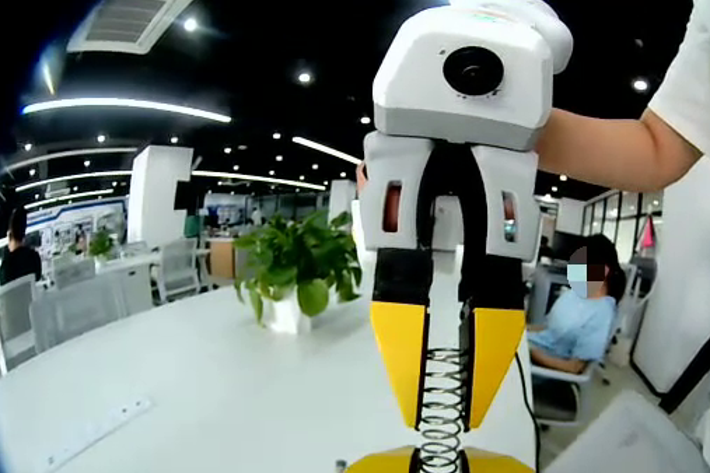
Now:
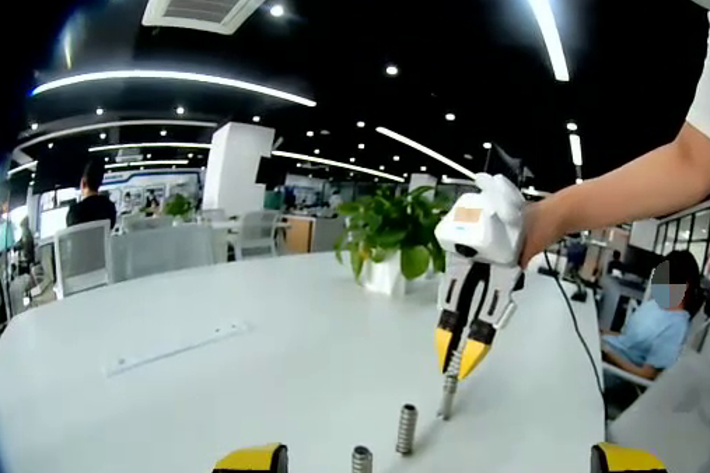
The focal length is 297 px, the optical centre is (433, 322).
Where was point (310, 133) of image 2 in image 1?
[227, 150]
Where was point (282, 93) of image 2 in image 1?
[198, 111]
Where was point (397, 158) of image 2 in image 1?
[316, 167]
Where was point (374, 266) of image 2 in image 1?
[275, 305]
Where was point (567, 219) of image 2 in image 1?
moved
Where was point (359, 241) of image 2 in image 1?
[257, 279]
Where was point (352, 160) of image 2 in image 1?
[271, 173]
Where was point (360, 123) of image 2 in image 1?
[276, 135]
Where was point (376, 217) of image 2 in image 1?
[267, 253]
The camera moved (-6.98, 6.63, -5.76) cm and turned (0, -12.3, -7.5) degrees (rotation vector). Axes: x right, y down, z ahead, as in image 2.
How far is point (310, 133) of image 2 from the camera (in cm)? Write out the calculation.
Same point in image 1: (227, 150)
Lens distortion: too large to triangulate
Depth by eye ≈ 483.2 cm
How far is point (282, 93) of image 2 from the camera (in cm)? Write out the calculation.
Same point in image 1: (198, 111)
Lens distortion: too large to triangulate
Depth by eye ≈ 310.1 cm
